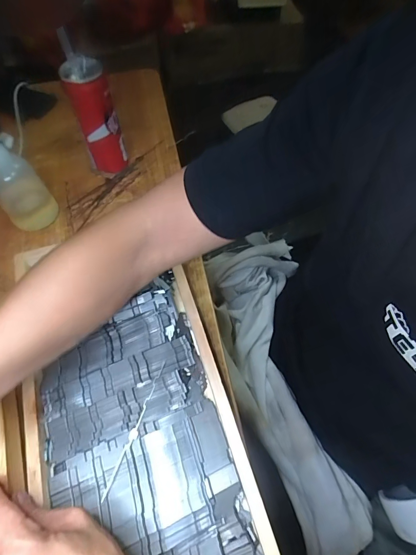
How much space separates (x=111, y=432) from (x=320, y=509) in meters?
0.325

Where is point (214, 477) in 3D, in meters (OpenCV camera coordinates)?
(0.006, 0.187, 0.316)

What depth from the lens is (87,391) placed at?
1.169 ft

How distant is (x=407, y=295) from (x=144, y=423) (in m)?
0.265

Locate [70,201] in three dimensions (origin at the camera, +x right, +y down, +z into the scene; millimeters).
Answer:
(-208, -115, 512)

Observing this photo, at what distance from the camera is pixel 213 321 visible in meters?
0.409

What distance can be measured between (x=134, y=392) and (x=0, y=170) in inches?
12.36

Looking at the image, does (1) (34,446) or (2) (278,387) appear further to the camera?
(2) (278,387)

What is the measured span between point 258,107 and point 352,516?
1478mm

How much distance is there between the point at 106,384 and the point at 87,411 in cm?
3.1

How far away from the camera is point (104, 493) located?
0.311m

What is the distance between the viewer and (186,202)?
278 millimetres

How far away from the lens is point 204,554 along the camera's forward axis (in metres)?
0.286

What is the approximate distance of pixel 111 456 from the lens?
1.070ft

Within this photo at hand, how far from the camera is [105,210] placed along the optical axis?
0.498m

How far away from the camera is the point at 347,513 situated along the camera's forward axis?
1.531 feet

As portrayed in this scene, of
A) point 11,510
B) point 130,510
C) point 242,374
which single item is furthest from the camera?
point 242,374

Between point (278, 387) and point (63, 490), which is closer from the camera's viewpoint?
point (63, 490)

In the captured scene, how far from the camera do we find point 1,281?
44.9 cm

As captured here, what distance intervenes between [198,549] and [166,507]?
0.136 ft

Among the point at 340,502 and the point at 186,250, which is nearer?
the point at 186,250

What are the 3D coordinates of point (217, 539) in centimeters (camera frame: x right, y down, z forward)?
(0.9, 22.6, 29.1)

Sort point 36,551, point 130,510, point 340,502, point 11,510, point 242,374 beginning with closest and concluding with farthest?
1. point 36,551
2. point 11,510
3. point 130,510
4. point 340,502
5. point 242,374
